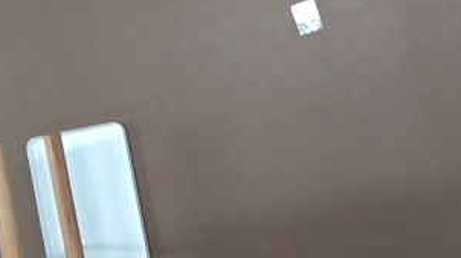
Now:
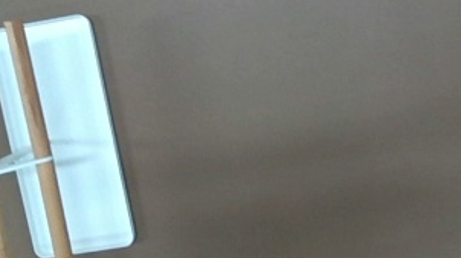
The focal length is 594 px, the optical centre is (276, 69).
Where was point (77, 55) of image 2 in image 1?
[111, 161]
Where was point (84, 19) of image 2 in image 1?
[119, 126]
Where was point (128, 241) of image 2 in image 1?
out of view
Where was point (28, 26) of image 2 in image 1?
[65, 134]
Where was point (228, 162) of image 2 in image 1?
out of view
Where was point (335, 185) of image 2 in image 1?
out of view
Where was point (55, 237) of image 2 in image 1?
out of view
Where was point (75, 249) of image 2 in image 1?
out of view
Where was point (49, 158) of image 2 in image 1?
out of view
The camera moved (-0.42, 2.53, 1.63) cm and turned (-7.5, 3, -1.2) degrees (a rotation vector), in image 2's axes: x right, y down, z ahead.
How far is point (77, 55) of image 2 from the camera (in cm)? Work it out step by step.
Same point in image 1: (111, 161)
Lens distortion: small
Without the rotation = (111, 161) rotated by (7.5, -3, 1.2) degrees = (78, 80)
Shift in y = 80 - 55 = 25 px
Pixels from centre = 80 - 69 = 11 px
Depth = (focal length * move down - pixels from centre * move ahead) / shift = (594 * 2.53 - 11 * 1.63) / 25 = (1502.82 - 17.93) / 25 = 1484.89 / 25 = 59.4 cm
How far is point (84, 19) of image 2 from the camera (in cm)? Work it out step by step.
Same point in image 1: (119, 126)
Lens distortion: small
Without the rotation = (119, 126) rotated by (7.5, -3, 1.2) degrees = (85, 45)
Shift in y = 45 - 19 = 26 px
Pixels from centre = 45 - 69 = -24 px
Depth = (focal length * move down - pixels from centre * move ahead) / shift = (594 * 2.53 - (-24) * 1.63) / 26 = (1502.82 - (-39.12)) / 26 = 1541.94 / 26 = 59.3 cm
